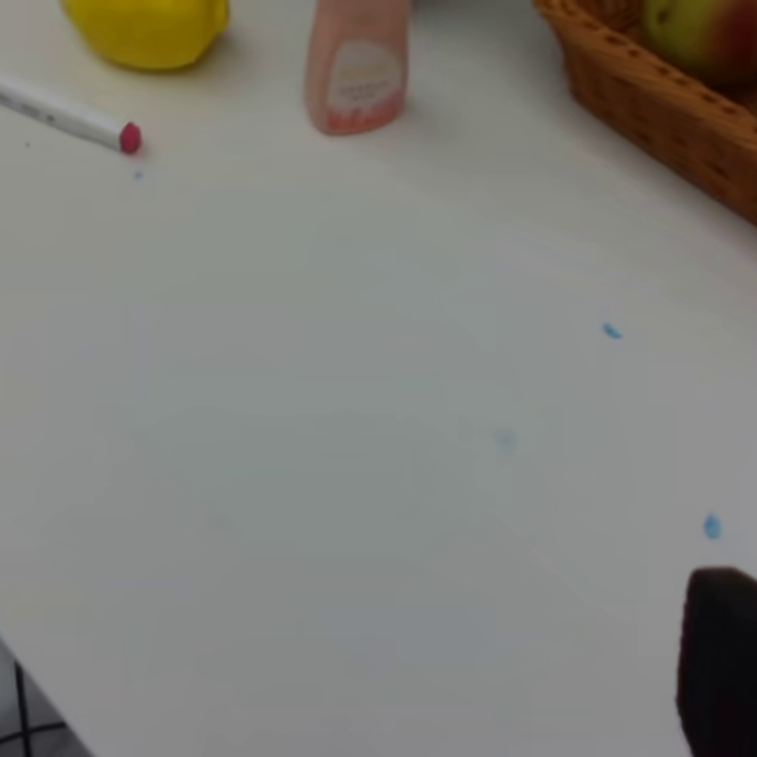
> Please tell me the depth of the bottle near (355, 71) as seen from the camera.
Approximately 479 millimetres
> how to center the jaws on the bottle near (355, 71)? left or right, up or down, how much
28 millimetres to the right / 37 millimetres up
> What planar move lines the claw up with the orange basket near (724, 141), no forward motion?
199 millimetres to the right / 8 millimetres up
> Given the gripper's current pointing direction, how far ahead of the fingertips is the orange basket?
Approximately 361 millimetres
